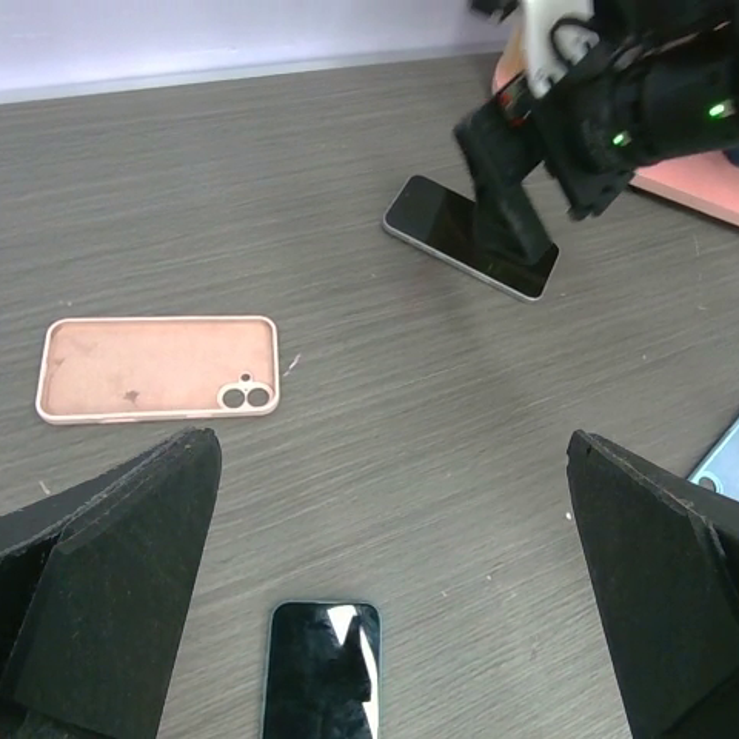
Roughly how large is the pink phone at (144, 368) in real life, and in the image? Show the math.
Physical span ≈ 16.5 cm
Endpoints: (41, 372), (278, 363)
Apparent span = √((278 - 41)² + (372 - 363)²) = 237 px
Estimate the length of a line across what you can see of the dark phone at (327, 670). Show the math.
Physical span ≈ 6.8 cm
Endpoints: (268, 670), (379, 670)
Apparent span = 379 - 268 = 111 px
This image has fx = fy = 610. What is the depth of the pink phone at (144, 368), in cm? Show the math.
Distance from the camera = focal length · physical span / apparent span = 610 · 16.5 / 237 = 42.5 cm
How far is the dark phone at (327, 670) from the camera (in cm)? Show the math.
Distance from the camera = focal length · physical span / apparent span = 610 · 6.8 / 111 = 37.4 cm
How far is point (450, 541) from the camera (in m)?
0.428
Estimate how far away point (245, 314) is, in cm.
48.1
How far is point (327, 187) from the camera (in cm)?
56.0
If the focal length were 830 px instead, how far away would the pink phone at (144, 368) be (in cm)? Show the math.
Distance from the camera = focal length · physical span / apparent span = 830 · 16.5 / 237 = 57.8 cm
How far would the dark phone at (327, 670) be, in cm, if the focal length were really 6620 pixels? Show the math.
Distance from the camera = focal length · physical span / apparent span = 6620 · 6.8 / 111 = 405.5 cm
